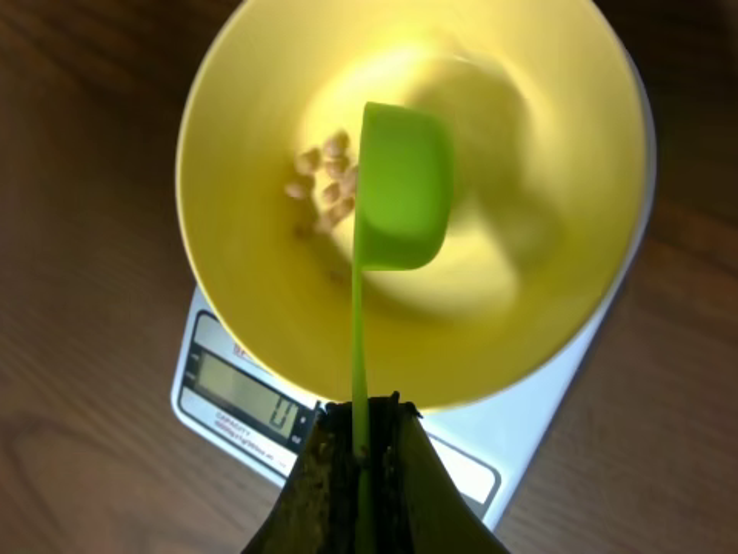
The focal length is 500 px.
The range from the camera to the surface at x=526, y=434 is 18 cm.
Of the surface at x=623, y=170 and the surface at x=165, y=280, the camera is farther from the surface at x=165, y=280.
Looking at the surface at x=646, y=391 and the surface at x=62, y=419, what sits nearer the lens is the surface at x=646, y=391.
